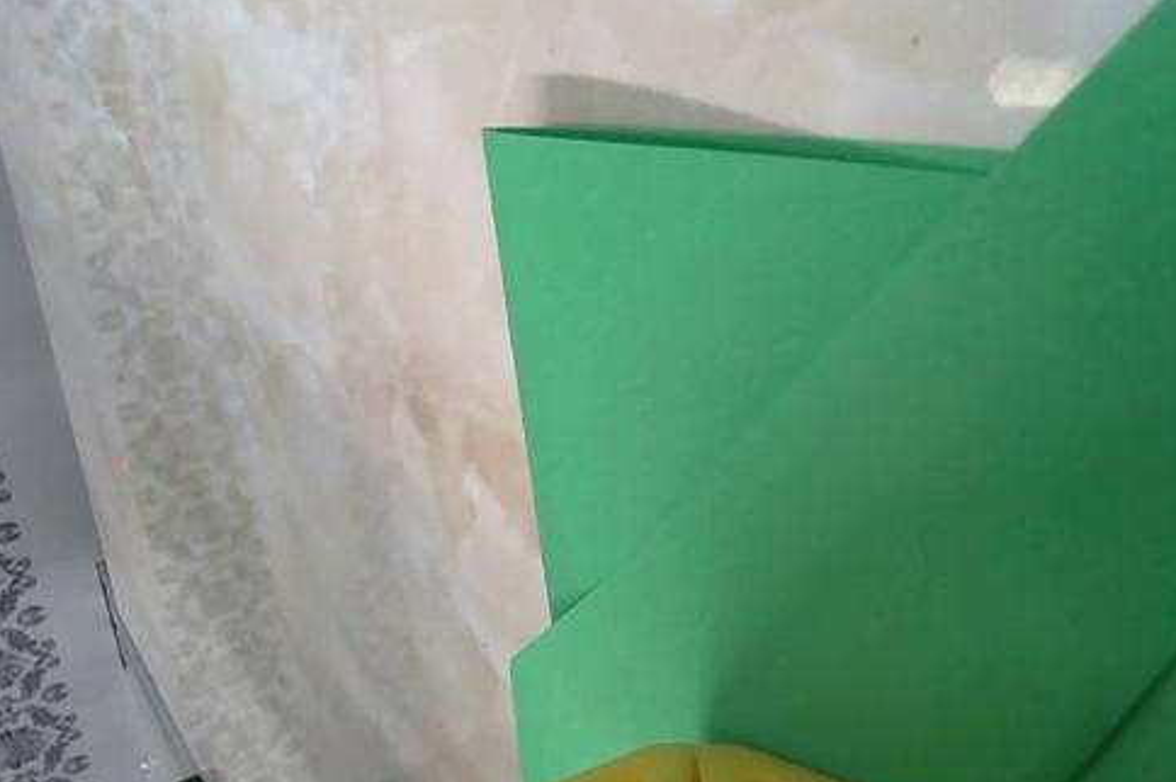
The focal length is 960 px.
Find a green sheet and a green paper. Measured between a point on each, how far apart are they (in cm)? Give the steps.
Green sheet: at (659, 331), depth ≈ 8.5 cm
Green paper: at (1031, 465), depth ≈ 6.1 cm
Gap in the image plane ≈ 2.7 cm
Depth gap = 8.5 - 6.1 = 2.4 cm
Distance = sqrt(gap in the image plane^2 + depth gap^2) = sqrt(2.7^2 + 2.4^2) = 3.6 cm
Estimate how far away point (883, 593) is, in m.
0.07
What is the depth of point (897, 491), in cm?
6.9
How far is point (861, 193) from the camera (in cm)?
6.5
